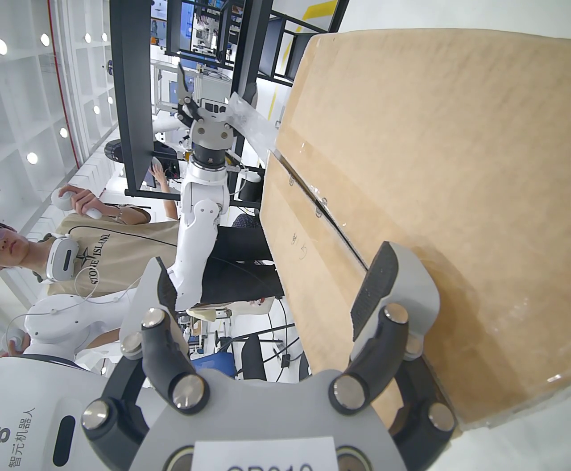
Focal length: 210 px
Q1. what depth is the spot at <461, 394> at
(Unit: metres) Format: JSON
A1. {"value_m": 0.080}

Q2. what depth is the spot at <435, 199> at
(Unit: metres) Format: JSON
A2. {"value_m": 0.094}

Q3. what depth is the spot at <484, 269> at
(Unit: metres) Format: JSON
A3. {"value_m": 0.076}

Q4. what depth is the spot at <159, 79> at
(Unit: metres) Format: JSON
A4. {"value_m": 3.658}

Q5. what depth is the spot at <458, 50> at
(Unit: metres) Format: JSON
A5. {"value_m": 0.080}

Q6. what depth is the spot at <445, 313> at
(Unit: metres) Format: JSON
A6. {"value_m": 0.088}

